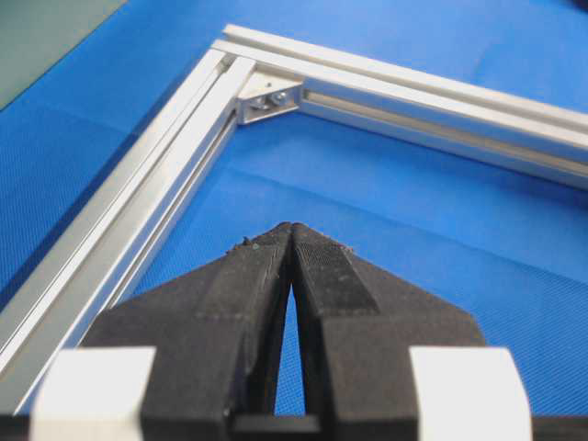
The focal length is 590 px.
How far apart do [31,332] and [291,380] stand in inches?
4.08

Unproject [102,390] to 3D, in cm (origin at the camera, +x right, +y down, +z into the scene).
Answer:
(-2.1, 2.0, 6.7)

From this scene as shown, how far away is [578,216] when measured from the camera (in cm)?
30.9

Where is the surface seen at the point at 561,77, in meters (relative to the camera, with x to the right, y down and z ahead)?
(0.188, -0.094, 0.392)

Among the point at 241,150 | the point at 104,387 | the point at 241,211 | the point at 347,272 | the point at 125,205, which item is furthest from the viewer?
the point at 241,150

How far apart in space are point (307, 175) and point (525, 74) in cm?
18.3

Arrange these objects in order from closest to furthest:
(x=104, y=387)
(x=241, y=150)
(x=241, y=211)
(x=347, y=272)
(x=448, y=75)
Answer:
(x=104, y=387) < (x=347, y=272) < (x=241, y=211) < (x=241, y=150) < (x=448, y=75)

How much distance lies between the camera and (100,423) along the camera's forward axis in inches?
2.53

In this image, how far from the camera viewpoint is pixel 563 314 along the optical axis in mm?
268

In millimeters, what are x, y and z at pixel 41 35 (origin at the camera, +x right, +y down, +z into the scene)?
(-147, -111, 355)

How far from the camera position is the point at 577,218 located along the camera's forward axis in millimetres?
308

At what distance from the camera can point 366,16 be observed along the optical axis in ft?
1.392

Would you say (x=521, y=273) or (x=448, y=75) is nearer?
(x=521, y=273)

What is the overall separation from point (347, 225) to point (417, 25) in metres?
0.202

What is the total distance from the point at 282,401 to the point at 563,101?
27.4 centimetres

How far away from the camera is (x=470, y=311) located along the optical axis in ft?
0.871

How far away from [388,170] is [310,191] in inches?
1.85

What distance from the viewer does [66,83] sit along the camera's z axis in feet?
1.151

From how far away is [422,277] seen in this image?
276 millimetres

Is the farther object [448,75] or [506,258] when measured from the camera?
[448,75]

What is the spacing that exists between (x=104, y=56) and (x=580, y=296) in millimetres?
305

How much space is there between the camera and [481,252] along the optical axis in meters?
0.289
